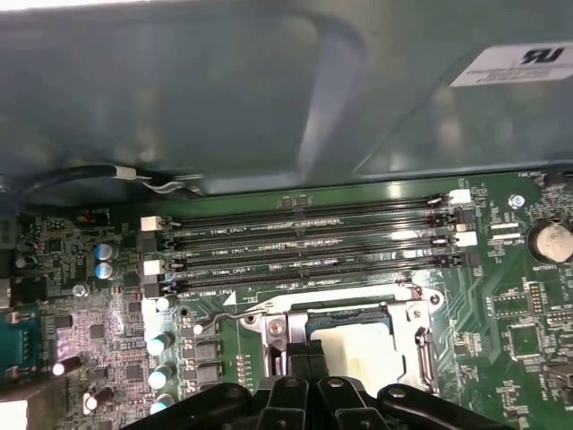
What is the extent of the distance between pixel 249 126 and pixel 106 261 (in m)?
0.111

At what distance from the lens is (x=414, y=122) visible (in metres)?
0.110

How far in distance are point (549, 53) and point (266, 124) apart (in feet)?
0.226

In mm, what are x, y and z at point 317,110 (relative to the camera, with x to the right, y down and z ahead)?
(9, -30, 97)

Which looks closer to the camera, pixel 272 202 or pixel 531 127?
pixel 531 127

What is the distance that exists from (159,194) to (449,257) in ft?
0.476

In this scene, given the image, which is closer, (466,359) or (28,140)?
(28,140)

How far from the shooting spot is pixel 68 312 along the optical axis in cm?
17.3

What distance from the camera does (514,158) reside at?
17.0 centimetres

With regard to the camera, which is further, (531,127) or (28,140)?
(531,127)

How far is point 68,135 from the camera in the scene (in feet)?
0.328

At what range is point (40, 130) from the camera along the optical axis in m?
0.094

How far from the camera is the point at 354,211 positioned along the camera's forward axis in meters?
0.183

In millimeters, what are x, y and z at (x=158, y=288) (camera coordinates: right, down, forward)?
(-56, 31, 159)

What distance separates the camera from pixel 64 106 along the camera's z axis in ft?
0.273

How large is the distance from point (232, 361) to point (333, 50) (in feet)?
0.493

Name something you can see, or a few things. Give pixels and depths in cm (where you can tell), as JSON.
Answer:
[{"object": "thin wire lever", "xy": [228, 314]}, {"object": "cpu cover", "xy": [421, 350], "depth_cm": 17.2}, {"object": "grey case wall", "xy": [269, 107], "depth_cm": 9.4}]

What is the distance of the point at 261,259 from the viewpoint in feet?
0.585
